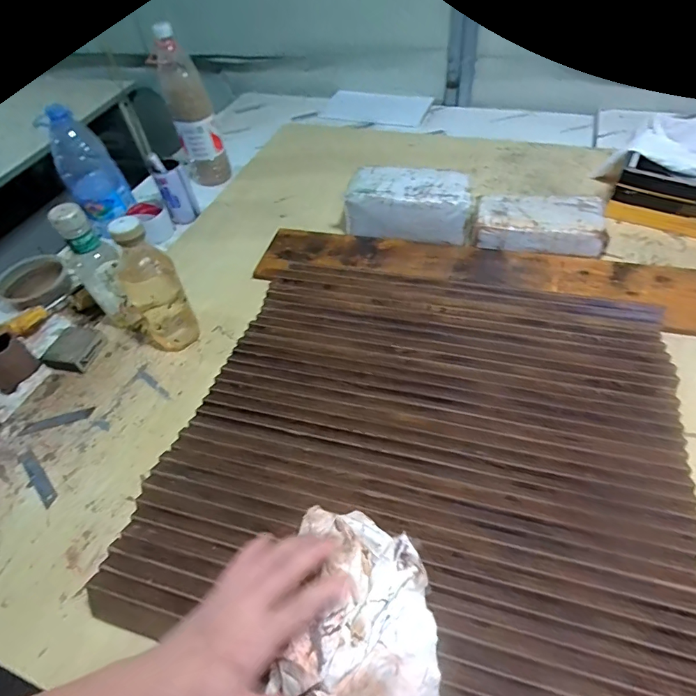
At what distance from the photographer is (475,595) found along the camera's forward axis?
1.298 ft

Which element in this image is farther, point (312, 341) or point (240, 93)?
point (240, 93)

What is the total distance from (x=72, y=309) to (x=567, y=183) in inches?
39.28

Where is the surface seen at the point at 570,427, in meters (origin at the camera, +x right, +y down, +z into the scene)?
(0.256, 0.091, 0.495)

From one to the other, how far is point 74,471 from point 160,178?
540 mm

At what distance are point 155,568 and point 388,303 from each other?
0.44 meters

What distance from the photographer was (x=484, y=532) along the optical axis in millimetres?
433

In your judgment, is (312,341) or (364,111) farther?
(364,111)

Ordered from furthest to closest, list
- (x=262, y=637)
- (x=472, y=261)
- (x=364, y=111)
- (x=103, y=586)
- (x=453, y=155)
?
(x=364, y=111) > (x=453, y=155) > (x=472, y=261) > (x=103, y=586) > (x=262, y=637)

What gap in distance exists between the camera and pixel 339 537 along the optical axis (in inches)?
15.36

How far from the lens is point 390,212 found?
0.76m

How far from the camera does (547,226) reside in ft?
2.33

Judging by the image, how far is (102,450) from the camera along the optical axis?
1.898 feet

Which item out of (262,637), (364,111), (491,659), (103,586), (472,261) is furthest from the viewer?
(364,111)

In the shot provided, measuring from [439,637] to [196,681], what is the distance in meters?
0.20

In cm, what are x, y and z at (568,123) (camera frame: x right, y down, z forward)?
(53.3, -54.3, 104.2)

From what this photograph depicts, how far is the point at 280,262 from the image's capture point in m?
0.78

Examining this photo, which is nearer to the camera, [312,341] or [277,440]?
[277,440]

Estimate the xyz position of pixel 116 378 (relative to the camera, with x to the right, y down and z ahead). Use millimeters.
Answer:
(-349, 46, 649)

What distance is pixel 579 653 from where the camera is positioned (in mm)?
365

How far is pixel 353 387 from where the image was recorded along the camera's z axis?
1.865 feet

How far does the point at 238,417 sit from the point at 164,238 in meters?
0.52

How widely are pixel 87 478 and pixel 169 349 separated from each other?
0.22m
